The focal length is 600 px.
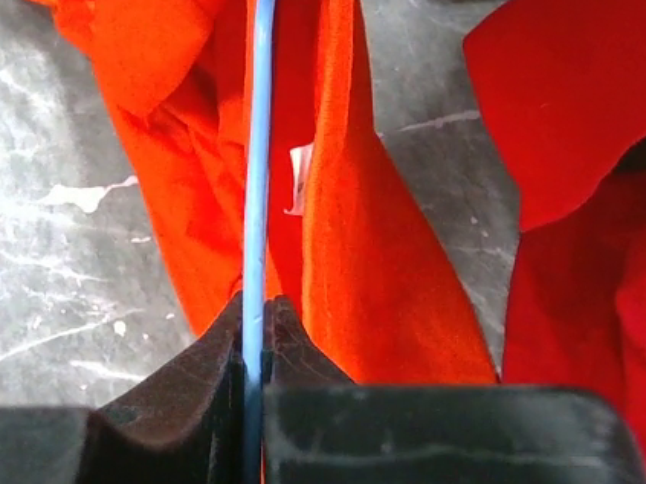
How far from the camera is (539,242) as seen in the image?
38.7 cm

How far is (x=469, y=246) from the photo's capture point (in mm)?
386

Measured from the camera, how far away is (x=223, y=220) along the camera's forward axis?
344 millimetres

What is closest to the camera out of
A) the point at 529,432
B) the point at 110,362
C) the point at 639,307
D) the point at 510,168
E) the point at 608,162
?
the point at 529,432

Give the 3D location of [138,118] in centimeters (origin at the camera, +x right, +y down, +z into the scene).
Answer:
(-10.6, -7.1, 33.7)

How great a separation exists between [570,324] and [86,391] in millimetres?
292

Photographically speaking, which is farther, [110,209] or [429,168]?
[429,168]

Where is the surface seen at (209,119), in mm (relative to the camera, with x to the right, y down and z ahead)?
(-63, -68, 332)

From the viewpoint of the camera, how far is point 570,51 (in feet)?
0.557

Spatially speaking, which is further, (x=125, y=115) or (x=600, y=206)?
(x=600, y=206)

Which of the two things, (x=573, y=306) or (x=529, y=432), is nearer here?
(x=529, y=432)

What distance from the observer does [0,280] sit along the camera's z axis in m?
0.333

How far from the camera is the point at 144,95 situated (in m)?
0.304

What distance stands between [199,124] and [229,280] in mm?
89

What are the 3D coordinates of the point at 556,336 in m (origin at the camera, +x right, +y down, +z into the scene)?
(0.143, 0.058, 0.378)

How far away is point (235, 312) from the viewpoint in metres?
0.126

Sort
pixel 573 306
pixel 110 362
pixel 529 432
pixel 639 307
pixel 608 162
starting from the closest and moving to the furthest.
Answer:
pixel 529 432, pixel 608 162, pixel 639 307, pixel 110 362, pixel 573 306

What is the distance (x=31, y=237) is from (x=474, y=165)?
0.279 m

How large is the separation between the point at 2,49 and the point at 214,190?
16.6 cm

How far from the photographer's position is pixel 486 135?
0.404 m

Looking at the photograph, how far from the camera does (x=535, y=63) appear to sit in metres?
0.184

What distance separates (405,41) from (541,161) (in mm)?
250

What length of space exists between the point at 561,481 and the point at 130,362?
330 millimetres
